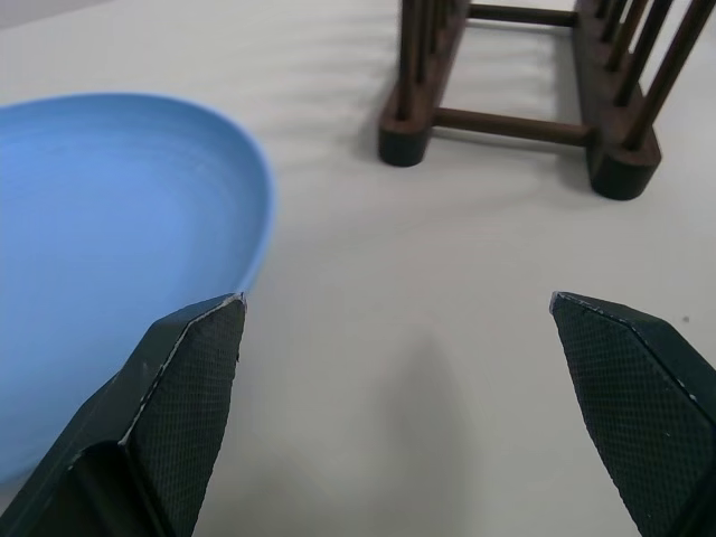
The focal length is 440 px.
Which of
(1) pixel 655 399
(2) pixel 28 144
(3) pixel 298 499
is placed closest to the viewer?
(1) pixel 655 399

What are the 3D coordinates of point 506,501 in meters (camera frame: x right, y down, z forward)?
(0.039, 0.061, 0.115)

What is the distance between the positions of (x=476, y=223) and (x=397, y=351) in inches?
2.97

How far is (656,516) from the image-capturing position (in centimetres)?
6.7

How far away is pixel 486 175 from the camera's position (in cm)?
21.6

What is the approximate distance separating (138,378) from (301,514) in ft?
0.219

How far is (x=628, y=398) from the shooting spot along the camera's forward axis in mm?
74

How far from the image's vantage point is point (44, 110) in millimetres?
221

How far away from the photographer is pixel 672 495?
0.064 meters

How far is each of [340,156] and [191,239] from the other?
8.8cm

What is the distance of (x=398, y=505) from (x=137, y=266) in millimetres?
128

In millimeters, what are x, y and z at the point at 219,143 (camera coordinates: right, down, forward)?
(-65, -60, 208)

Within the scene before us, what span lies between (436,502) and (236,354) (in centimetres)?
6.8

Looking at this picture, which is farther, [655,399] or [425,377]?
[425,377]

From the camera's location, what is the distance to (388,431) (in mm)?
130

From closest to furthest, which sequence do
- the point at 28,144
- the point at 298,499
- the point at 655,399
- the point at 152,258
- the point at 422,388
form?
the point at 655,399
the point at 298,499
the point at 422,388
the point at 152,258
the point at 28,144

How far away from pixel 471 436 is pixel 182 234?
0.133 m

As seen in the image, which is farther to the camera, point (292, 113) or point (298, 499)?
point (292, 113)

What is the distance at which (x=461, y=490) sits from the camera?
118mm

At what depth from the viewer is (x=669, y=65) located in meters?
0.175

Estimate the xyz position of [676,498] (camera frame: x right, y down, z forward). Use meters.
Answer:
(0.046, 0.033, 0.063)

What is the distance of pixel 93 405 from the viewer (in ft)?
0.203
